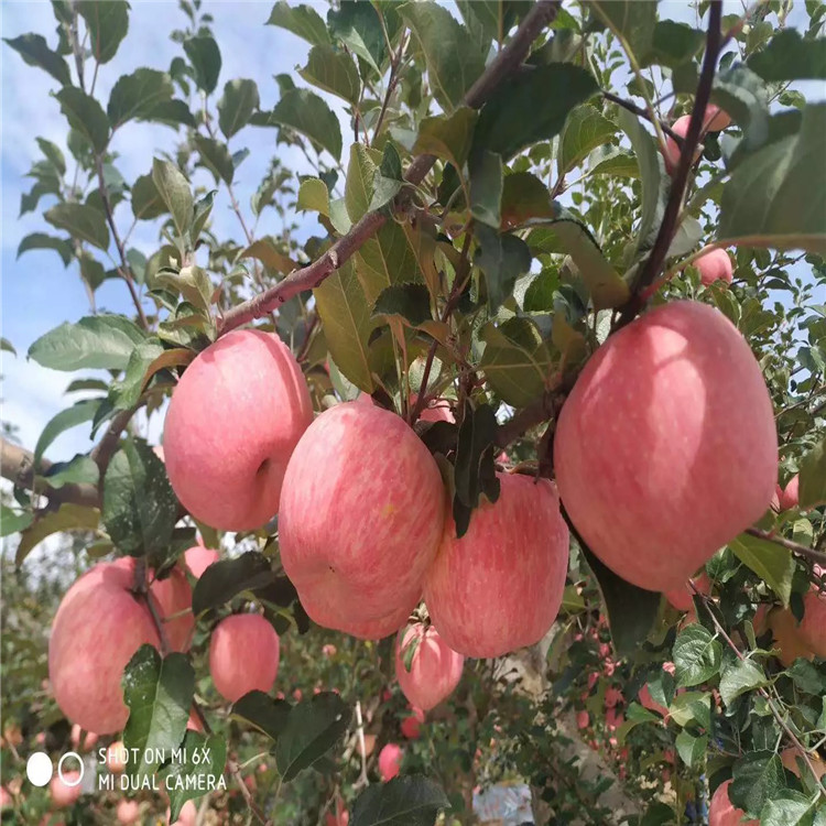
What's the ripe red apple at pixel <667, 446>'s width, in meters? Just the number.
0.072
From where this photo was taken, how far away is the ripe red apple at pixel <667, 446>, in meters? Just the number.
0.296
